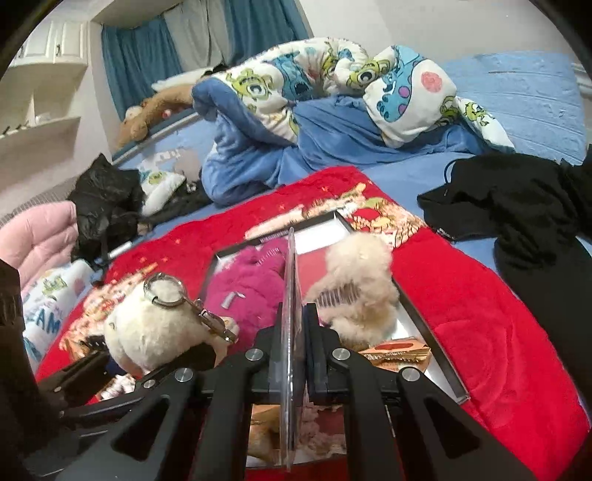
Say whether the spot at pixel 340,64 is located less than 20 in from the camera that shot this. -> no
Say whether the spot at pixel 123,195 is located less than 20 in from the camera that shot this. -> no
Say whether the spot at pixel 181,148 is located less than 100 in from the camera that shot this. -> yes
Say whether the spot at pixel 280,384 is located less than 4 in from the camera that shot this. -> yes
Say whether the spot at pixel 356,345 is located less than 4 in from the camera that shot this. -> no
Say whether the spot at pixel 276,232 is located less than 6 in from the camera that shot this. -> no
